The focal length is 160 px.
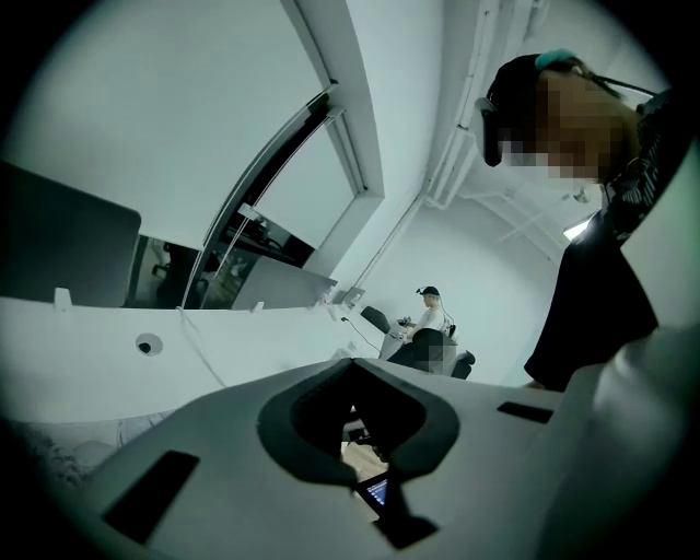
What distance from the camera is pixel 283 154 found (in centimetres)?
60.5

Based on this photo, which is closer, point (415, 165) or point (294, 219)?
point (294, 219)

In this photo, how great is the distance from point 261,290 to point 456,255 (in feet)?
8.784

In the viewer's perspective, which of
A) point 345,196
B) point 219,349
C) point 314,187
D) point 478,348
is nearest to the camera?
point 219,349

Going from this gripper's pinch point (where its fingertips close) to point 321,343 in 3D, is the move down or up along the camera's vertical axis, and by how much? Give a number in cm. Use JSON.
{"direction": "down", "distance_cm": 27.1}

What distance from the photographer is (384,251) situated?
2.297m

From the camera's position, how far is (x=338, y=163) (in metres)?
0.872

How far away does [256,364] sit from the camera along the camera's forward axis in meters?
0.423

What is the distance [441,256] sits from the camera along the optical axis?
237.3cm

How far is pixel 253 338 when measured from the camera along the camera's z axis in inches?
20.15

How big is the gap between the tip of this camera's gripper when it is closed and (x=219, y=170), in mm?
643

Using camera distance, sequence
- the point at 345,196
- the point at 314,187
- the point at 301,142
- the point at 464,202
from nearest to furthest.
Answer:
1. the point at 301,142
2. the point at 314,187
3. the point at 345,196
4. the point at 464,202

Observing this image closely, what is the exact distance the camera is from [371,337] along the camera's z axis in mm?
1393

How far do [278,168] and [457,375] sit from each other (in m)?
3.088

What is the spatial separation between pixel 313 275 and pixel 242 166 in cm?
60.0

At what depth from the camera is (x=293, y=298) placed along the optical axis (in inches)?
34.31

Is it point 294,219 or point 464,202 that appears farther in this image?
point 464,202

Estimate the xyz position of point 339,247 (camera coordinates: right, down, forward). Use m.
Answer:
(-0.080, -0.249, 1.270)

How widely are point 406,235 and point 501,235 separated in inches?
65.66

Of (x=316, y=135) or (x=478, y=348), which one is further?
(x=478, y=348)

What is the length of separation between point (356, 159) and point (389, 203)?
595 millimetres

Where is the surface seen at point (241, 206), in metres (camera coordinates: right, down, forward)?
(-0.475, -0.322, 0.612)

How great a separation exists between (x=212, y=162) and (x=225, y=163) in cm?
4.5

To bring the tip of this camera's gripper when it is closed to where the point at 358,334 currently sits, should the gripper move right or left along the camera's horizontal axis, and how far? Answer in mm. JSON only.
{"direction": "right", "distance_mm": 58}

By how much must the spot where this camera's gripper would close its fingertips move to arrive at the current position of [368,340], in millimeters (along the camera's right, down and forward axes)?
(136, 432, 1147)

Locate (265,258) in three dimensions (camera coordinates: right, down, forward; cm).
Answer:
(-29.4, -7.3, 53.5)

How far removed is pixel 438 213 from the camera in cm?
243.5
